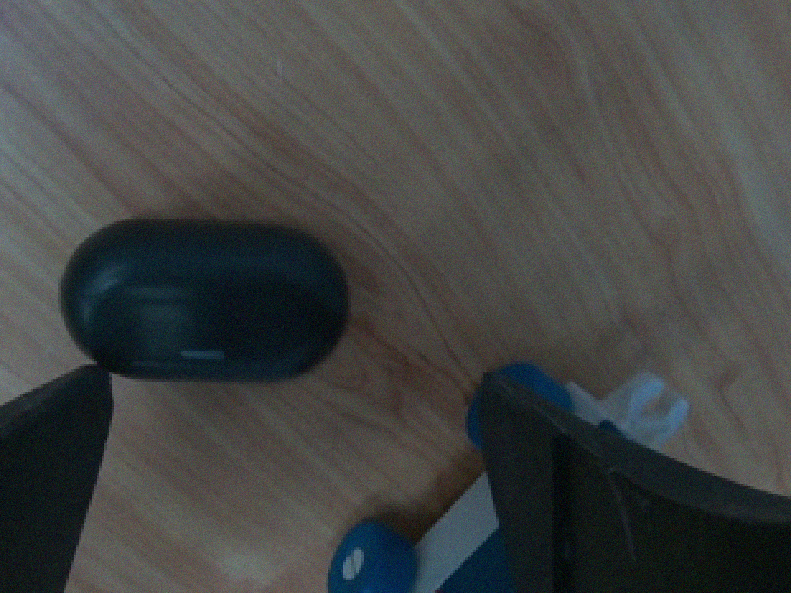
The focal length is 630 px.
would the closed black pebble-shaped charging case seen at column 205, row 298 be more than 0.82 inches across Yes.
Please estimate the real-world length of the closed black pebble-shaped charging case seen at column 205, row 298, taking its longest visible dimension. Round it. About 3 inches.
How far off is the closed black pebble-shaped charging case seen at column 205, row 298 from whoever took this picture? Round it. About 6 inches.
